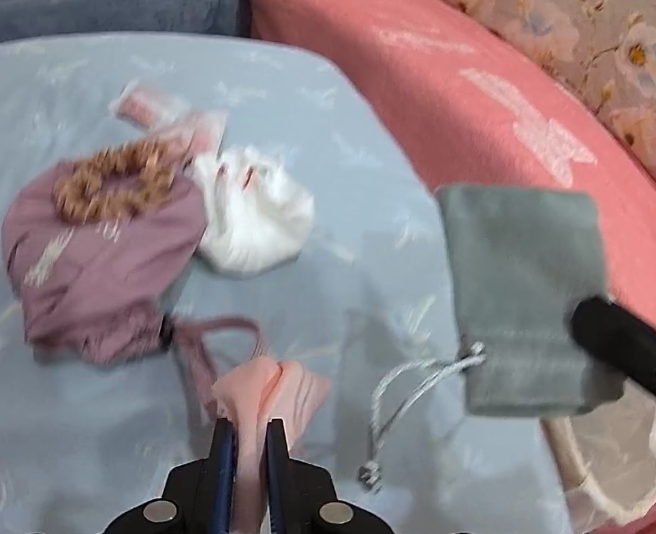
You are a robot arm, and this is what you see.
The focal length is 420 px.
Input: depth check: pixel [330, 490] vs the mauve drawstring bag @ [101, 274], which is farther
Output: The mauve drawstring bag @ [101, 274]
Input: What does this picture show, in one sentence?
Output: A black gripper holds a piece of light pink cloth above a pale blue surface with a mauve bag, a brown scrunchie, a crumpled white item and a grey drawstring pouch nearby.
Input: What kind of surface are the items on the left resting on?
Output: A pale blue patterned cloth surface
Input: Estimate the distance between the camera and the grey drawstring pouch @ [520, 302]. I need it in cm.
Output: 13.0 cm
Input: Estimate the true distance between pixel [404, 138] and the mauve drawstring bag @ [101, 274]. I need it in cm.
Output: 45.9 cm
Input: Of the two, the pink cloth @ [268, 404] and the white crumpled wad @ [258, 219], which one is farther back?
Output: The white crumpled wad
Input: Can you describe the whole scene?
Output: A two-jawed black gripper at the bottom of the view is pinching a light pink cloth. To the left are a mauve bag with a brown scrunchie on it, some small pink packets and a crumpled white bundle, while a grey-green pouch with a pale cord is on the right with a black object in front of it. Behind them are coral pink fabric with a pale pattern and a floral fabric in the corner.
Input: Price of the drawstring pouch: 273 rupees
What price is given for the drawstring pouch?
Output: The drawstring pouch is priced at 273 rupees.
